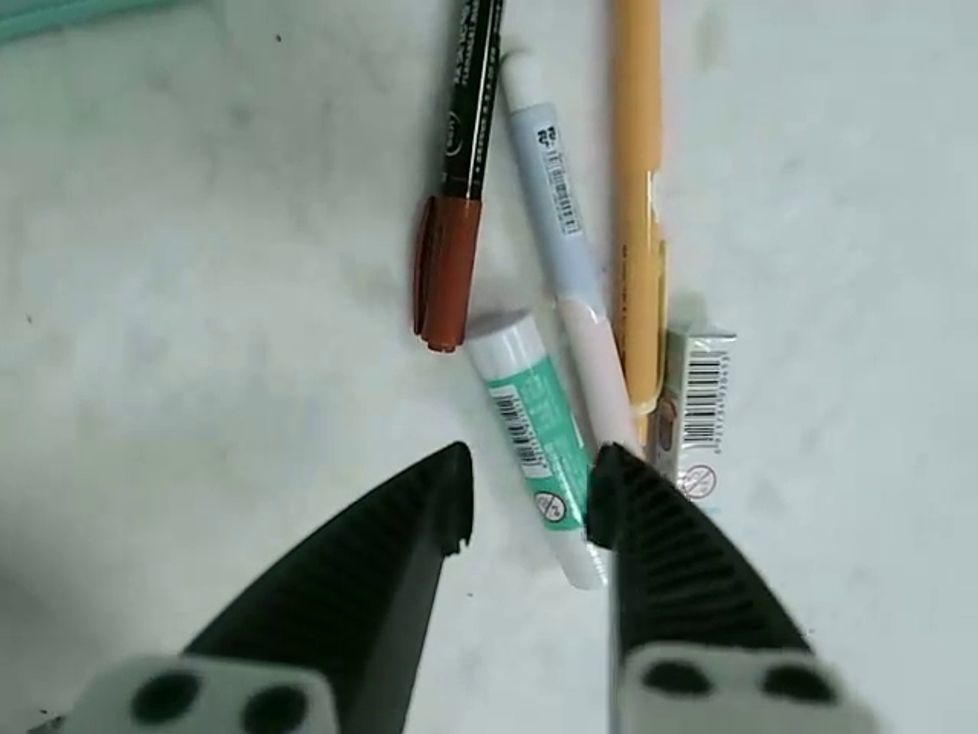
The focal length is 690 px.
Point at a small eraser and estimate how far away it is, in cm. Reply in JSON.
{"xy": [696, 415], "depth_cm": 19.5}
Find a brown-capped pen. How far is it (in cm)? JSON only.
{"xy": [460, 153], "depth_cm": 17.6}
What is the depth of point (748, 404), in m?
0.21
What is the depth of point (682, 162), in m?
0.20
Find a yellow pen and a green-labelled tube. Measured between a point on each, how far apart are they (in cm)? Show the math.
Yellow pen: at (641, 184), depth ≈ 19.0 cm
Green-labelled tube: at (527, 436), depth ≈ 18.8 cm
Gap in the image plane ≈ 7.6 cm
Depth gap = 19.0 − 18.8 = 0.2 cm
Total distance = √(gap in the image plane² + depth gap²) = √(7.6² + 0.2²) = 7.6 cm
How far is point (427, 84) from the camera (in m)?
0.18
